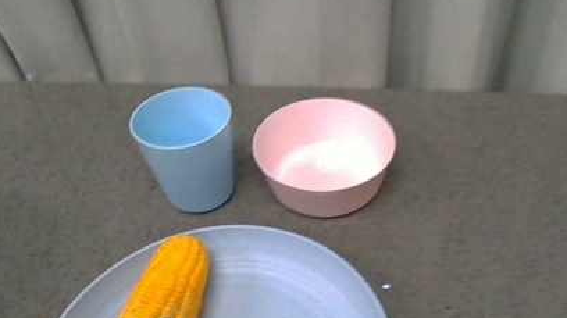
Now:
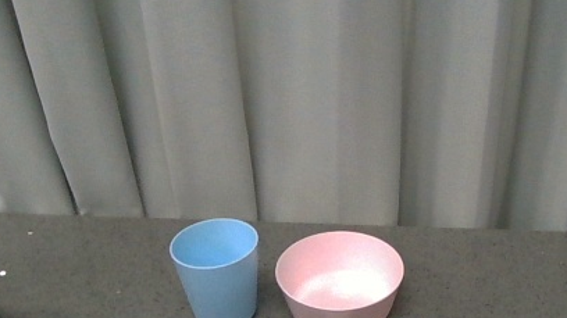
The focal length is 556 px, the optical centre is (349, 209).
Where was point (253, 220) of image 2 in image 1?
[225, 84]
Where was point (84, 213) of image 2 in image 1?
[31, 78]
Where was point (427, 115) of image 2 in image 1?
out of view
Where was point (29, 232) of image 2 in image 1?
out of view
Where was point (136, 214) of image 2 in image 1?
[92, 78]
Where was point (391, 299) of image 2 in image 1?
[381, 176]
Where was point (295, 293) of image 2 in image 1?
[275, 171]
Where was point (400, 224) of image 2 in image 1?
[389, 86]
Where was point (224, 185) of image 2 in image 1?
[189, 44]
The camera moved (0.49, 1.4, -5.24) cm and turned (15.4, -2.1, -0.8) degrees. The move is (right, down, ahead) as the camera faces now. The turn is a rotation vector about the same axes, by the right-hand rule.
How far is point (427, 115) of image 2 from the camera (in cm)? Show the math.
Same point in image 1: out of view, so can't triangulate
Depth by eye: about 62.6 cm
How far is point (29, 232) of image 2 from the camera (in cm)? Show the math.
Same point in image 1: out of view, so can't triangulate
Depth by eye: about 66.5 cm
